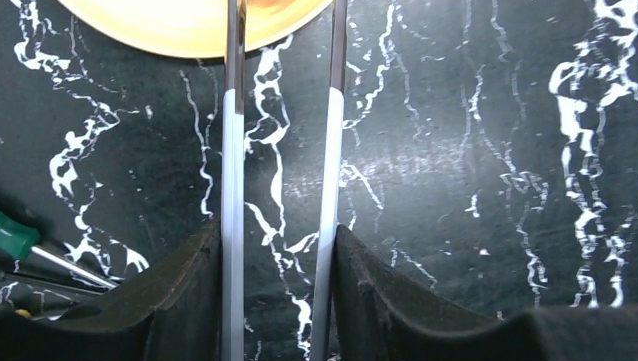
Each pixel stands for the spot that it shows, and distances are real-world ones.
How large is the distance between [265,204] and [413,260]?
109mm

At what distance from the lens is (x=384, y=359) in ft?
0.22

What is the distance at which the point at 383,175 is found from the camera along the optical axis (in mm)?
284

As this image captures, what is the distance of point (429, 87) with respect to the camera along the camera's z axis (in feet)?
0.90

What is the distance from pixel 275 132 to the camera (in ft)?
0.88

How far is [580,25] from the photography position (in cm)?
27.8

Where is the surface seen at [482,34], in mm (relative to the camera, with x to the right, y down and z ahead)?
(99, -89, 271)

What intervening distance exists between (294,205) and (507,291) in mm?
166

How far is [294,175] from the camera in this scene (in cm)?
27.6

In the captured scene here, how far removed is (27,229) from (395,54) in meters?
0.25

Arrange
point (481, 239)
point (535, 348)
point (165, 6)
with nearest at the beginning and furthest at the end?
point (535, 348) → point (165, 6) → point (481, 239)

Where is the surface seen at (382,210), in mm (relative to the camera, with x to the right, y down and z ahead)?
(41, 20, 290)

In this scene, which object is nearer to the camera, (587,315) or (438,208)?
(587,315)

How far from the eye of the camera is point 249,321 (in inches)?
11.68

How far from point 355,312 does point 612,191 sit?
290 mm

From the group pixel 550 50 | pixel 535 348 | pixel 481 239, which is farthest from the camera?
pixel 481 239

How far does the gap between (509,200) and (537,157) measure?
0.03m

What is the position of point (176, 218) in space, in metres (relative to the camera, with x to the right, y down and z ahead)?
(-0.092, 0.024, 0.272)

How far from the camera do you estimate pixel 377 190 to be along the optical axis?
286mm

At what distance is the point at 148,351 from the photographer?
5.9 centimetres

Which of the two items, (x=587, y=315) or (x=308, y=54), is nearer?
(x=587, y=315)

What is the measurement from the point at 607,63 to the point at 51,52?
13.43 inches

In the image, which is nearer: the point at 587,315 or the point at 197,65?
the point at 587,315
